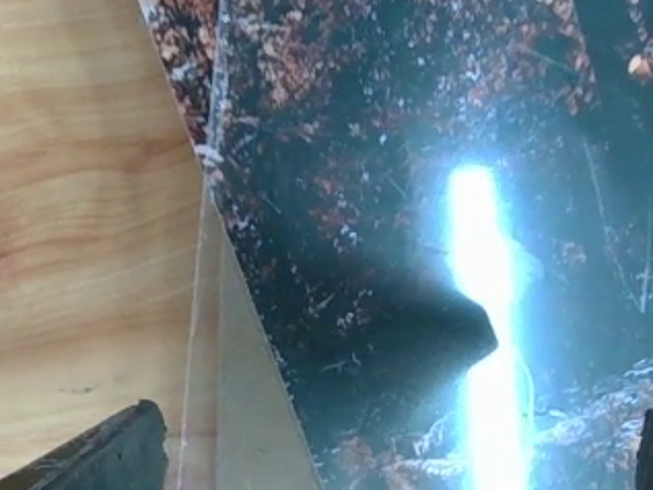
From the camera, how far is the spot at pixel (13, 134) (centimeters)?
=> 16.3 centimeters
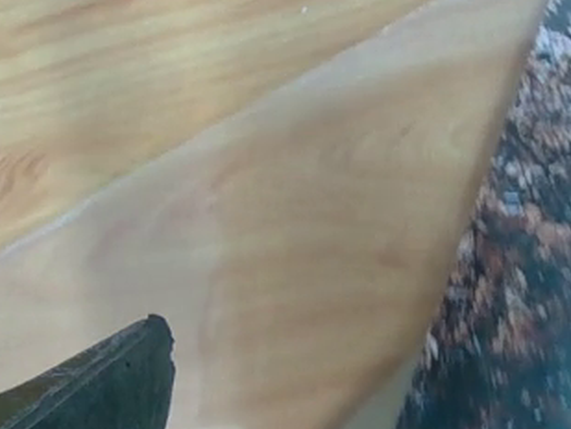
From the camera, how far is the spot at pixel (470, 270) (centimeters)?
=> 18.7 centimeters
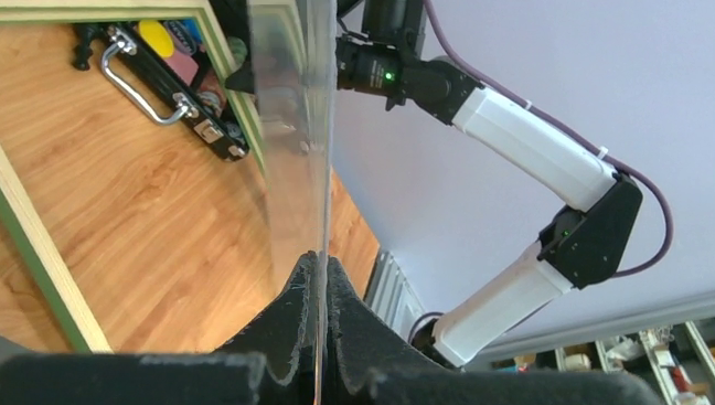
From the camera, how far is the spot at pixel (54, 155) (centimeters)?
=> 40.8 centimeters
